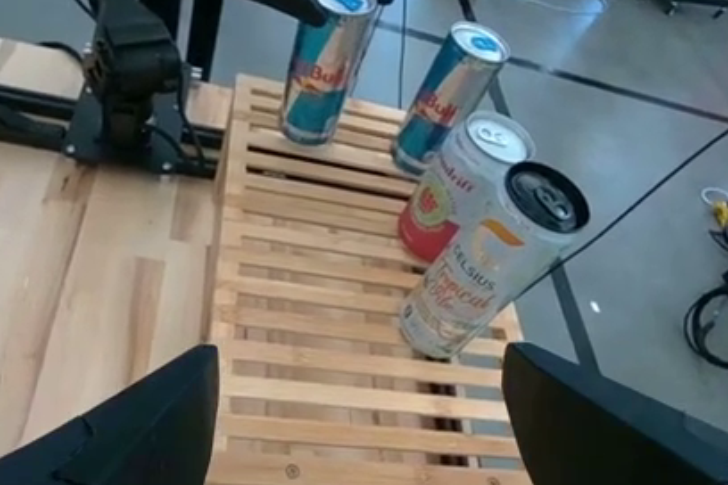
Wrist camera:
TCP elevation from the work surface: 42.8 cm.
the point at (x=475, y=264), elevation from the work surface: 27.3 cm.
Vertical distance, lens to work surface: 52.0 cm.
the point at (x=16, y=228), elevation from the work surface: 0.0 cm.
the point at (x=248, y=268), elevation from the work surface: 16.1 cm.
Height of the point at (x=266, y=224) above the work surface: 16.5 cm.
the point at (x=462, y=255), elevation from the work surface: 26.9 cm.
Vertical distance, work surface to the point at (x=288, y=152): 16.8 cm.
